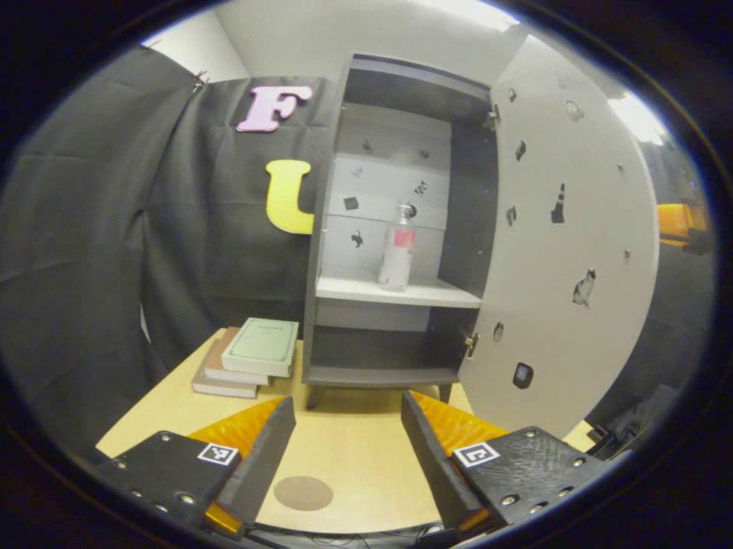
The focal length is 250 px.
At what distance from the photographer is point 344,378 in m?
0.48

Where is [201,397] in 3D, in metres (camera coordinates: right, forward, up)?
(-0.396, 0.421, -0.343)

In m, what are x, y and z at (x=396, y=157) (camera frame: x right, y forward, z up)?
(0.100, 0.677, 0.414)

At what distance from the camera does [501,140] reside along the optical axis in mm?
414

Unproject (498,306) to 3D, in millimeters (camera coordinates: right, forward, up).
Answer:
(263, 431, -71)

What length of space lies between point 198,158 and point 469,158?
3.241 feet

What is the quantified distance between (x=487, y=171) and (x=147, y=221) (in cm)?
119.7

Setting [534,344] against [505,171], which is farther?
[505,171]

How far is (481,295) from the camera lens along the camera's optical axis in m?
0.51

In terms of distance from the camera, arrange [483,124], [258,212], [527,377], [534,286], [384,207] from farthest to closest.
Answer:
[258,212], [384,207], [483,124], [534,286], [527,377]

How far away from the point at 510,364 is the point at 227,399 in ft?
2.04

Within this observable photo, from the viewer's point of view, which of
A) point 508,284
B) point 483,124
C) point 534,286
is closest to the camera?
point 534,286

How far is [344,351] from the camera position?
0.60 m

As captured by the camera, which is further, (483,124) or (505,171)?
(483,124)

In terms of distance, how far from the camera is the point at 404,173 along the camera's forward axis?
0.69 metres

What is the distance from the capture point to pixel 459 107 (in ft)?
1.74

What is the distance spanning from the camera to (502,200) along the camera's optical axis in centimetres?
44.3

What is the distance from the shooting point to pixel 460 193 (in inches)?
25.17

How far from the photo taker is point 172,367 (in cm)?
78.8

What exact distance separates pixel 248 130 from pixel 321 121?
30.3 cm

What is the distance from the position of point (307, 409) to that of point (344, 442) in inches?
5.51

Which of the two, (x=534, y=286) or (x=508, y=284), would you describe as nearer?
(x=534, y=286)

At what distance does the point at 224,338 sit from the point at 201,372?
166mm
